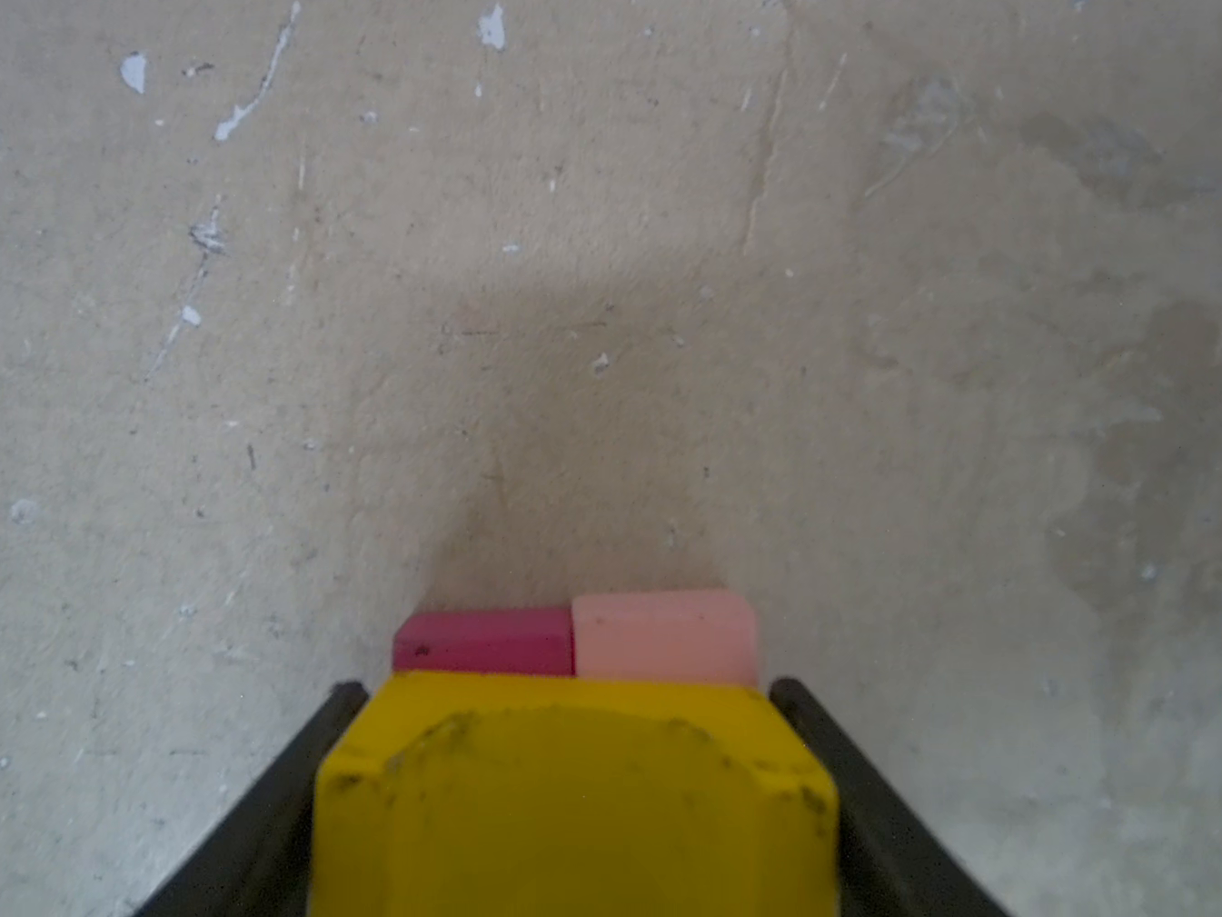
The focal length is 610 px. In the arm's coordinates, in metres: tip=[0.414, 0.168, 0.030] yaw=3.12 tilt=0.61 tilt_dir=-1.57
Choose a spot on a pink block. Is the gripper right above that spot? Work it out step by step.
Pink block: at (647, 635)
Going straight down, the gripper lands at: (558, 683)
Offset right in the image ≈ 0.014 m
Offset up in the image ≈ 0.011 m
Image right, in the arm's axes = (cos(yaw), sin(yaw)) = (cos(3.12), sin(3.12)) = (-1.000, 0.022)
Image up, in the arm's axes = (-sin(yaw), cos(yaw)) = (-0.022, -1.000)
Move = offset right × image right + offset up × image up = 0.014 × (-1.000, 0.022) + 0.011 × (-0.022, -1.000) = (-0.014, -0.011) m
New position = tip + move = (0.414, 0.168) + (-0.014, -0.011) = (0.400, 0.157) m
Length of the move = √((-0.014)² + (-0.011)²) = 0.018 m
Lined up (within 0.02 m)? 0.018 < 0.02, so yes
